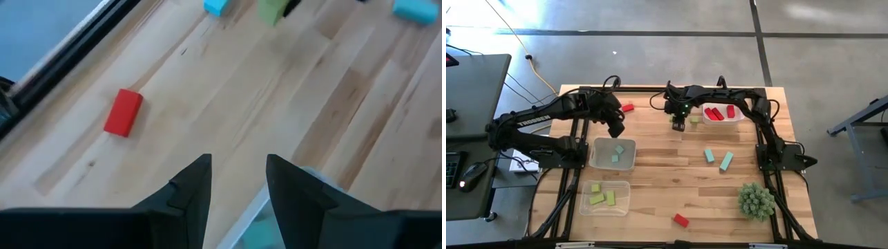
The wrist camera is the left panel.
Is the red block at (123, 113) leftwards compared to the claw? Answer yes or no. Yes
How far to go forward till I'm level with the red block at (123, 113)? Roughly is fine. 18 cm
